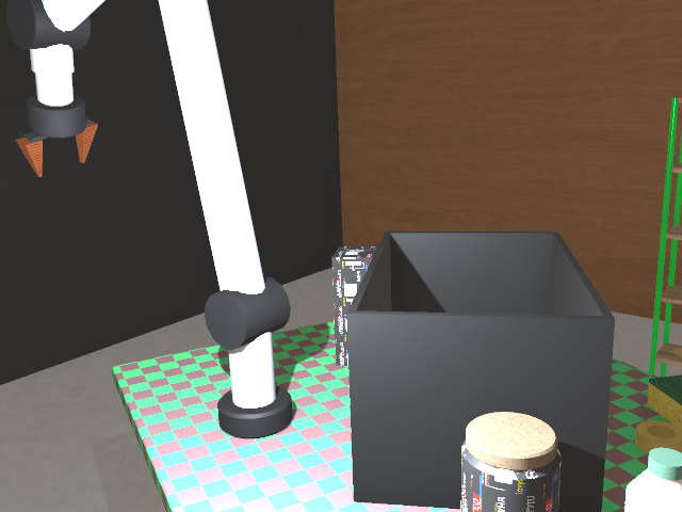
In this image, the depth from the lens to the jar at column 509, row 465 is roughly 576 mm.
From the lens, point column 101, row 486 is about 2415 mm away.
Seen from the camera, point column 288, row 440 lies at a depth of 874 mm.
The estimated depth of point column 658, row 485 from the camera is 567 mm.
